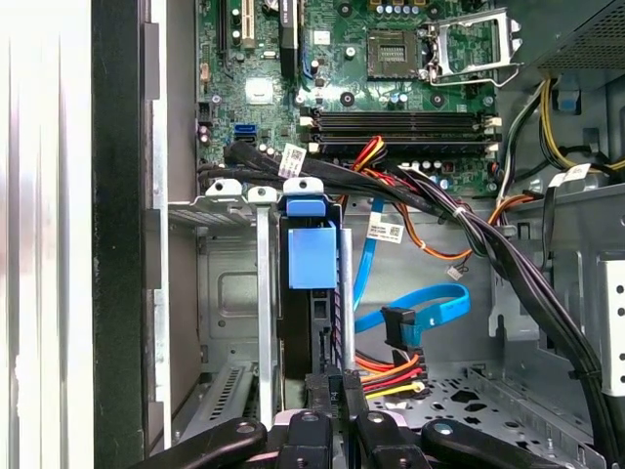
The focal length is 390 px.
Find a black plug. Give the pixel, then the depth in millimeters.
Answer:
(395, 327), 205 millimeters

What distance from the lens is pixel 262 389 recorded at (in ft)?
0.55

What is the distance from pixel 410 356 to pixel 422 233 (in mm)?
156

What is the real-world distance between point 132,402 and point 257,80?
0.823 ft

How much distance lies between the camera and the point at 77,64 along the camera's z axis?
1.053ft

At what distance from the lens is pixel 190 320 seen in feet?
0.92

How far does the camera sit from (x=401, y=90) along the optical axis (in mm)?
317

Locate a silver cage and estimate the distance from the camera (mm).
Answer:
(231, 285), 314 mm

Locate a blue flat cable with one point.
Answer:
(449,310)

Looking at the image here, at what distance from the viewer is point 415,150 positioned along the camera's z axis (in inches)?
11.84

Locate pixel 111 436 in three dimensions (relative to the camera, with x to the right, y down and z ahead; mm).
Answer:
(-75, 74, 144)

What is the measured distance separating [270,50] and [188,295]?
0.20 m

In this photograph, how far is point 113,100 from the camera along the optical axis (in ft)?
0.49

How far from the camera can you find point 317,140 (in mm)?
296

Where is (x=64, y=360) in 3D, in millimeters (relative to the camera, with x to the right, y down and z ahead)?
(-200, 99, 312)

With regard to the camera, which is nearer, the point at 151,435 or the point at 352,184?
the point at 151,435

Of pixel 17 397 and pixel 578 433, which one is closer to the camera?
pixel 578 433

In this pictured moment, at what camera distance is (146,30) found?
0.507 feet

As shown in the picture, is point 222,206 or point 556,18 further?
point 556,18

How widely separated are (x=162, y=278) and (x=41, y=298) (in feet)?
0.75
